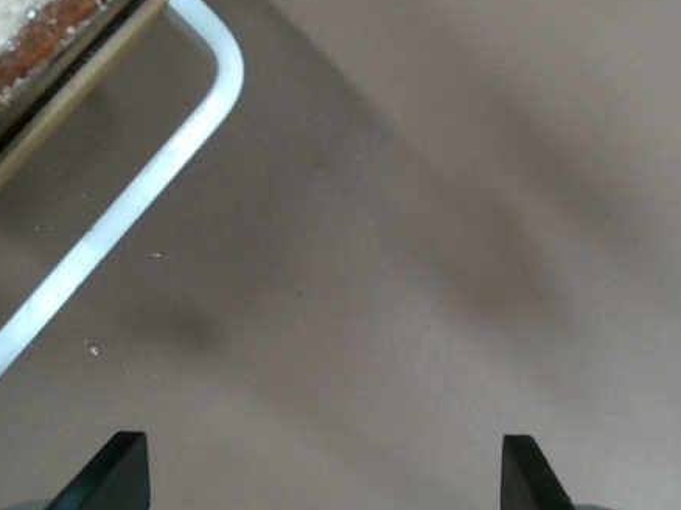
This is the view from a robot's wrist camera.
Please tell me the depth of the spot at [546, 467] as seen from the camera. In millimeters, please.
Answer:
135
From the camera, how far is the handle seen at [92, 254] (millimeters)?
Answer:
159
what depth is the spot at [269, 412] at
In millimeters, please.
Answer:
321
